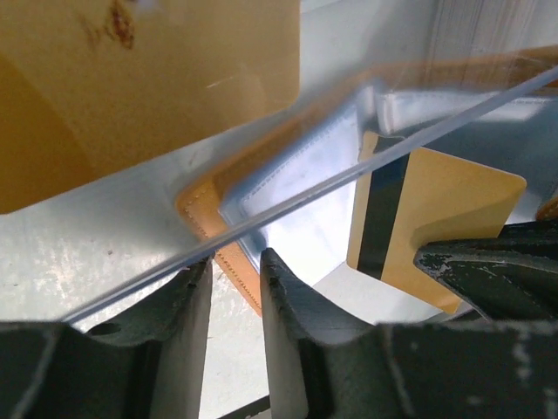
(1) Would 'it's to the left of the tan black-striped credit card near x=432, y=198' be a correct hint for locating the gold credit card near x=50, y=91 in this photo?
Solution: yes
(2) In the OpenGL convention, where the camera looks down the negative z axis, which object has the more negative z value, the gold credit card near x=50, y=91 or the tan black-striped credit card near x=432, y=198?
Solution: the tan black-striped credit card
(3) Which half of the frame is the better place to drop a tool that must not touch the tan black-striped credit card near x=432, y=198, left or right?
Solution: left
